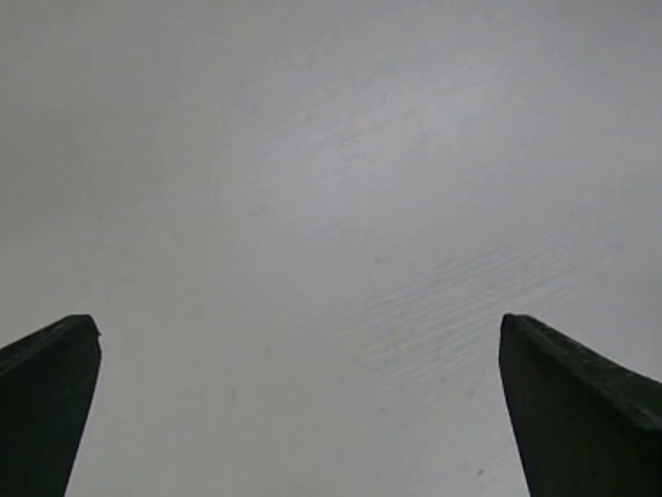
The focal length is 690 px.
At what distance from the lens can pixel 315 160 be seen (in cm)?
44.6

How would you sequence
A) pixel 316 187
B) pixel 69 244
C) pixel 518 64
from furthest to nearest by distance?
pixel 518 64
pixel 316 187
pixel 69 244

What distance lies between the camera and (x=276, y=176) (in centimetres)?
44.1

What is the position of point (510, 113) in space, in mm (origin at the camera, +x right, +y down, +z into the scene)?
(122, -92, 471)

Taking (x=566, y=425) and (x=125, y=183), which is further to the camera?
(x=125, y=183)

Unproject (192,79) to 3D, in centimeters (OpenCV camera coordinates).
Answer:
(-8.9, -10.8, 44.0)

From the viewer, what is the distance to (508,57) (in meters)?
0.47

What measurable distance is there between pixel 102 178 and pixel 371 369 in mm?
206

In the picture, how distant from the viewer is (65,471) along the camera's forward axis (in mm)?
133

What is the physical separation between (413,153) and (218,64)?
140mm

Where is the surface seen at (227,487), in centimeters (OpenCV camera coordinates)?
(-6.3, 14.4, 41.3)

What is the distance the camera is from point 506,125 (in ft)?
1.54

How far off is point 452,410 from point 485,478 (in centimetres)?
4.8

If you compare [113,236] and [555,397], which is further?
[113,236]

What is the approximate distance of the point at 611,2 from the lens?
493 mm

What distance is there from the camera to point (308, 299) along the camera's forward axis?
43.4 centimetres

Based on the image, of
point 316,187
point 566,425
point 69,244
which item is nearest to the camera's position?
point 566,425

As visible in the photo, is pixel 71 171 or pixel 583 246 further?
pixel 583 246

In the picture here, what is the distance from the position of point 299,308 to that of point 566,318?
7.04 inches

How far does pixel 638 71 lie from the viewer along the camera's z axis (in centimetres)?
49.0

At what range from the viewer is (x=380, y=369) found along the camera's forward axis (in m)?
0.44

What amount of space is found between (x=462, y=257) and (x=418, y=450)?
127 mm

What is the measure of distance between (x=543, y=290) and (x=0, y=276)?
0.34 metres
